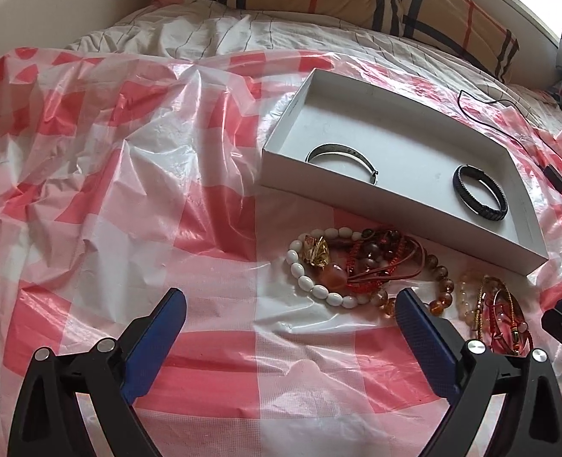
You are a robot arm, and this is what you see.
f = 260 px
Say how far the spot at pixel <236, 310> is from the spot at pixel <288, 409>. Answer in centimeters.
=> 6.2 cm
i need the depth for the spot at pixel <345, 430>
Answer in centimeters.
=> 8.9 cm
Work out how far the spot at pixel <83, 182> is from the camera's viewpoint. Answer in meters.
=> 0.167 m
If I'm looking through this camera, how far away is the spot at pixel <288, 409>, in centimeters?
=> 9.9 cm
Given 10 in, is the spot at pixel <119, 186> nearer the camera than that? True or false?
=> True
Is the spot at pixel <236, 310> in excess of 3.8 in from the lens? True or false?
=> True
